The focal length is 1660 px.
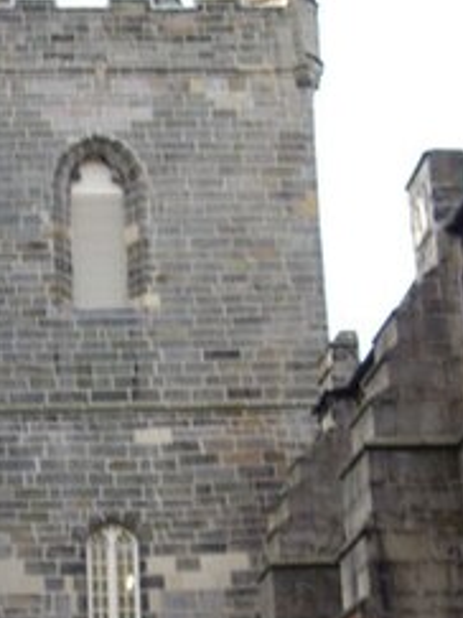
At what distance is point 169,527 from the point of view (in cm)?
2557

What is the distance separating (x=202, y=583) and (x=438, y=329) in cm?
974

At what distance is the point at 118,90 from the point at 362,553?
14.6 meters

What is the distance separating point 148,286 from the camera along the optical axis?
2712cm

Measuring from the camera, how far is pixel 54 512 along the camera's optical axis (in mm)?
25318

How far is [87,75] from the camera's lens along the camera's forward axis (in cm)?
2846

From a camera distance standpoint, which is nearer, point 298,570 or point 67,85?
point 298,570

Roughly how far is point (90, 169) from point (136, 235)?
148 centimetres

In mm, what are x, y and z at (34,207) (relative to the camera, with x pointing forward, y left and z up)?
(27345, 3242, 1670)

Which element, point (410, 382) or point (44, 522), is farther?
point (44, 522)

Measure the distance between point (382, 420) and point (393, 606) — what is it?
1.89m

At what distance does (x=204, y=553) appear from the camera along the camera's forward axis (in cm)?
2549

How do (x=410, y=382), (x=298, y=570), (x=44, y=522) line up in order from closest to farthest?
(x=410, y=382) → (x=298, y=570) → (x=44, y=522)

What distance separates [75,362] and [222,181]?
13.5 ft

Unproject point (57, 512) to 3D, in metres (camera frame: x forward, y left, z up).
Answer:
(25.33, 2.68, -3.13)

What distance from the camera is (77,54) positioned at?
93.6ft

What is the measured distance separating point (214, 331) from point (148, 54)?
5.16 meters

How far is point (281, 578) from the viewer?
67.9 feet

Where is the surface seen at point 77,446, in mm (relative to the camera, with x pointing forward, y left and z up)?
(25829, 2408, -2146)

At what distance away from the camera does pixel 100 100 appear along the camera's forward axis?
92.9ft

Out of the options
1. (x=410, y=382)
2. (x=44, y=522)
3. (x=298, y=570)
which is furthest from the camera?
(x=44, y=522)

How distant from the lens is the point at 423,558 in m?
15.6

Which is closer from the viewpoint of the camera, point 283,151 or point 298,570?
point 298,570
